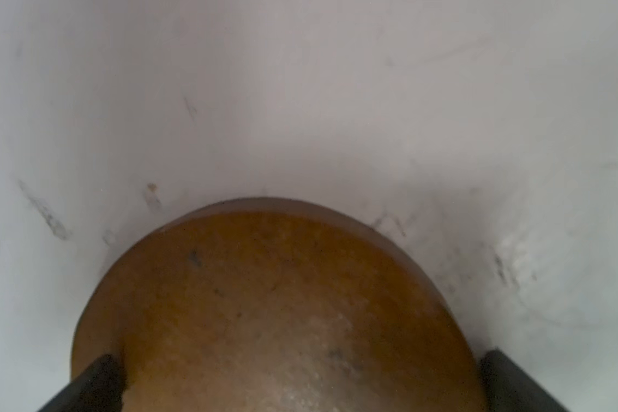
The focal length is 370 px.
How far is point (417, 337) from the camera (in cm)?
8.5
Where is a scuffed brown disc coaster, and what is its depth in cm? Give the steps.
Pixel: (304, 380)
Edges: (73, 345), (467, 345)
Size in pixels = 467 - 73 = 394 px
Actual size ~ 9.9 cm
Depth = focal length * actual size / size in pixels = 370 * 9.9 / 394 = 9.3 cm
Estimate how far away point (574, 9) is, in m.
0.078
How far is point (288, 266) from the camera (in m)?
0.087
